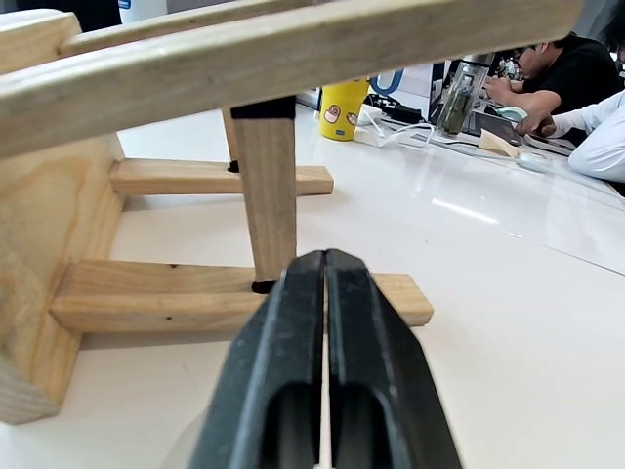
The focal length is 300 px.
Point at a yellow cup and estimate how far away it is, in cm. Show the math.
Location: (342, 102)
Edge pixels: (321, 106), (359, 110)
Apparent span = √((359 - 321)² + (110 - 106)²) = 38 px
Physical span ≈ 6.7 cm
Distance = focal length · physical span / apparent span = 300 · 6.7 / 38 = 52.9 cm
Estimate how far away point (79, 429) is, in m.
0.132
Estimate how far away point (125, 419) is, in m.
0.138
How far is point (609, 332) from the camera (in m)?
0.245
